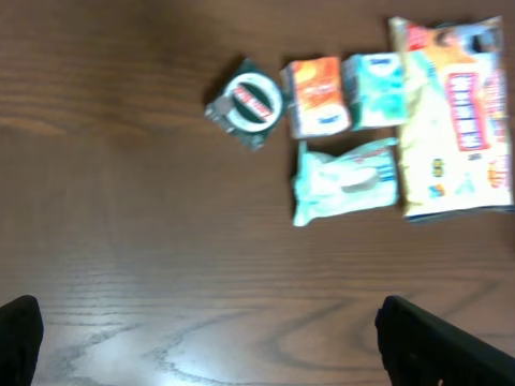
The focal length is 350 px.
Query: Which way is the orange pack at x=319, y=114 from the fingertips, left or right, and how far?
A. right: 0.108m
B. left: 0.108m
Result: A
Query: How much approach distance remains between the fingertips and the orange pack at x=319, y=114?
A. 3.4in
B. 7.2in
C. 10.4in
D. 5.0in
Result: C
